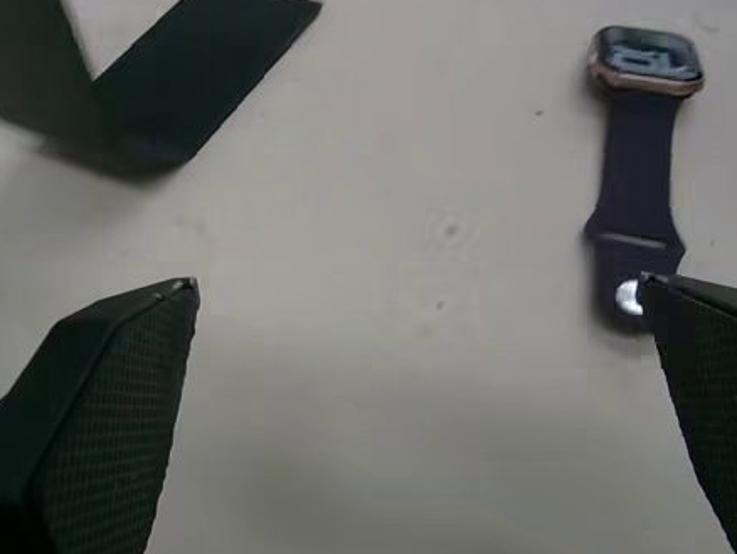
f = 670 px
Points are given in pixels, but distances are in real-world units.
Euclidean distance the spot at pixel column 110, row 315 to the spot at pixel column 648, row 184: 0.173 m.
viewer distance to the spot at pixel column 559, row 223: 0.199 m.
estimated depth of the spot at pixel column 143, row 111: 0.226 m.
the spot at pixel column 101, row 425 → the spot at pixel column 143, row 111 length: 0.181 m.
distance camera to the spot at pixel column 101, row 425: 0.069 m.
